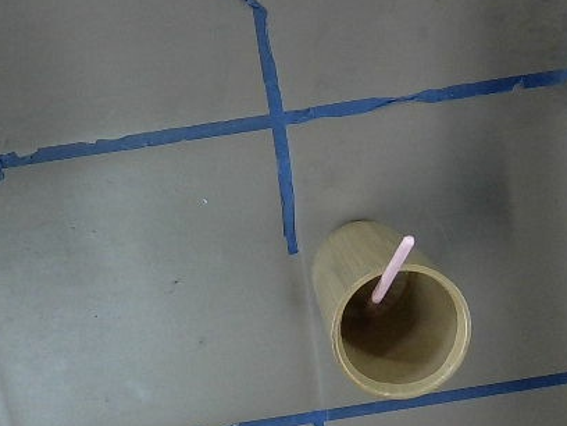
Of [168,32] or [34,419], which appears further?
[34,419]

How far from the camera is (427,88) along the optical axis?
0.46 m

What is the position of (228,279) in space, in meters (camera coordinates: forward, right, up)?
(0.487, -0.042, -0.050)

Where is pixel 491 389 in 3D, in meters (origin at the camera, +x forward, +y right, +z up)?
(0.515, 0.167, -0.142)

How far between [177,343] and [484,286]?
0.24 m

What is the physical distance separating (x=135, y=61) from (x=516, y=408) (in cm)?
40.1

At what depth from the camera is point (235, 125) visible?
46.3 centimetres

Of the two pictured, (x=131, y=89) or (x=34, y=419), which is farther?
(x=34, y=419)

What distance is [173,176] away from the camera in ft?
1.54

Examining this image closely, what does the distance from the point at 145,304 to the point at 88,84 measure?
0.547 feet

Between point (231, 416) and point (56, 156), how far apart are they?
0.24 metres

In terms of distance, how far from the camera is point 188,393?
1.657 ft

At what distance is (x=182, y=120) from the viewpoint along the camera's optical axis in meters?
0.46

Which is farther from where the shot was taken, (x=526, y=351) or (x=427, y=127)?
(x=526, y=351)

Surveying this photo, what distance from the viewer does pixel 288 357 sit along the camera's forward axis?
0.50 meters

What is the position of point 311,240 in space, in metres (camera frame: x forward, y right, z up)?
(0.483, 0.021, -0.020)

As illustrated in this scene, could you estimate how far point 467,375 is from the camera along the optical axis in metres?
0.51

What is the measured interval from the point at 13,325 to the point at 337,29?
32.5 cm

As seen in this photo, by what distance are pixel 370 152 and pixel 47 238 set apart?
0.25 metres

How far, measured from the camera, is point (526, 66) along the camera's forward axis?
46.3cm

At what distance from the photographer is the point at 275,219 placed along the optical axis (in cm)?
47.9
